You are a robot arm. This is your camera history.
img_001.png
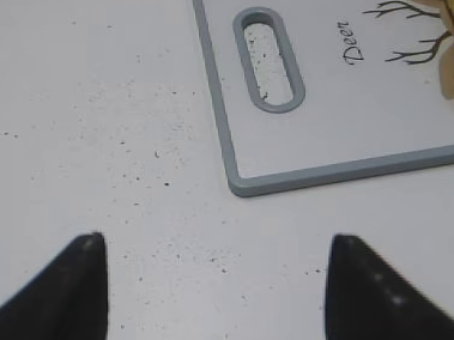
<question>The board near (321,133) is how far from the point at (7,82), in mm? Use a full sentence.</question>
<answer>The estimated distance from the board near (321,133) to the point at (7,82) is 240 millimetres.</answer>
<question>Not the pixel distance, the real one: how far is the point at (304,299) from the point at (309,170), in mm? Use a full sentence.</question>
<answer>The 3D distance between the point at (304,299) and the point at (309,170) comes to 82 millimetres.</answer>
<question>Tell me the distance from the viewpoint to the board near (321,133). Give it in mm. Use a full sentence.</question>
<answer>The board near (321,133) lies at roughly 391 millimetres from the camera.</answer>
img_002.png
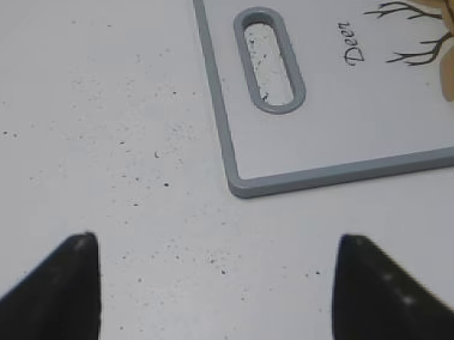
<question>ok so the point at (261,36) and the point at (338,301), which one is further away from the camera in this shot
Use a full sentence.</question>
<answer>Of the point at (261,36) and the point at (338,301), the more distant from the viewpoint is the point at (261,36).</answer>
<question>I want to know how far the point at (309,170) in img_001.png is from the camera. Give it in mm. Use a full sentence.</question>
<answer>Looking through the camera, the point at (309,170) in img_001.png is about 375 millimetres away.</answer>
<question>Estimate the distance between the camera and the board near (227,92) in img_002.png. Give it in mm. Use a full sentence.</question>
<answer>The camera is separated from the board near (227,92) in img_002.png by 415 millimetres.</answer>
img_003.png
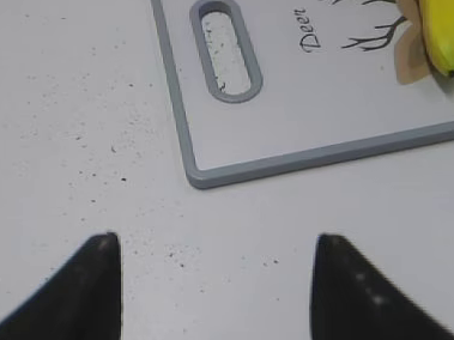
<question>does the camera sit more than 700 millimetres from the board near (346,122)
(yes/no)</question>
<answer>no</answer>
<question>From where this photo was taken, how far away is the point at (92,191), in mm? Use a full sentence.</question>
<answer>The point at (92,191) has a depth from the camera of 375 millimetres.</answer>
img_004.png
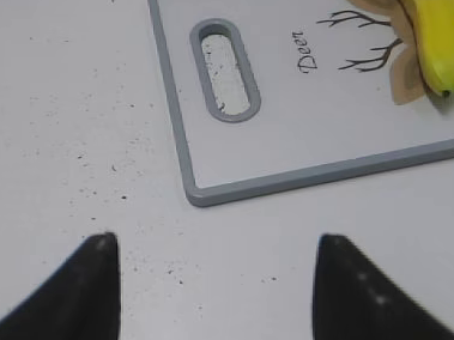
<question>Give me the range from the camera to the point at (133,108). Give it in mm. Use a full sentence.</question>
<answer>The camera's distance to the point at (133,108) comes out to 425 millimetres.</answer>
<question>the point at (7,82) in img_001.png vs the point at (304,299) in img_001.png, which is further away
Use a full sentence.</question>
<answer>For the point at (7,82) in img_001.png versus the point at (304,299) in img_001.png, the deeper object is the point at (7,82) in img_001.png.</answer>
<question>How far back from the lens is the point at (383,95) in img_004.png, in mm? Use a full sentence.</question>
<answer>The point at (383,95) in img_004.png lies at roughly 412 millimetres from the camera.</answer>
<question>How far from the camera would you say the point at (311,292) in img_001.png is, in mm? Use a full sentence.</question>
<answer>Measured from the camera, the point at (311,292) in img_001.png is 339 millimetres away.</answer>
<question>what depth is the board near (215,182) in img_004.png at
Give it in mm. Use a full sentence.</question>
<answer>The range from the camera to the board near (215,182) in img_004.png is 379 millimetres.</answer>
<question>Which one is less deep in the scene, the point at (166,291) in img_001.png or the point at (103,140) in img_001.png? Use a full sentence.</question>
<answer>Comparing the point at (166,291) in img_001.png with the point at (103,140) in img_001.png, the nearer to the camera is the point at (166,291) in img_001.png.</answer>
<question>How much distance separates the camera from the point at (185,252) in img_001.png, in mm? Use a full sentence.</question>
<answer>In camera coordinates, the point at (185,252) in img_001.png has a depth of 357 millimetres.</answer>
